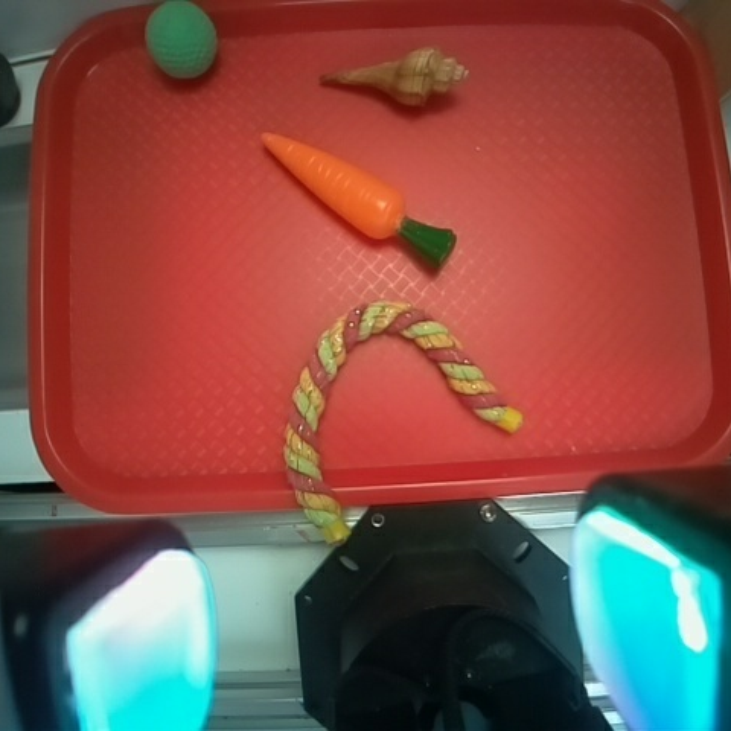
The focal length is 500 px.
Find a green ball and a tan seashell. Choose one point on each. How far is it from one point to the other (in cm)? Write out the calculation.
Green ball: at (180, 38), depth ~ 26.6 cm
Tan seashell: at (402, 72), depth ~ 27.1 cm
Difference across the image ~ 12.6 cm
Depth difference = 27.1 - 26.6 = 0.5 cm
Distance = sqrt(difference across the image**2 + depth difference**2) = sqrt(12.6**2 + 0.5**2) = 12.6 cm
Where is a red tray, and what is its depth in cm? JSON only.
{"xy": [696, 274], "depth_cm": 28.8}
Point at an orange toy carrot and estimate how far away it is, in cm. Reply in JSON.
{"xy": [351, 194], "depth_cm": 27.5}
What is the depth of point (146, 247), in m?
0.28
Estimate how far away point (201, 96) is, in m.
0.29
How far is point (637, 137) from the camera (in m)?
0.29
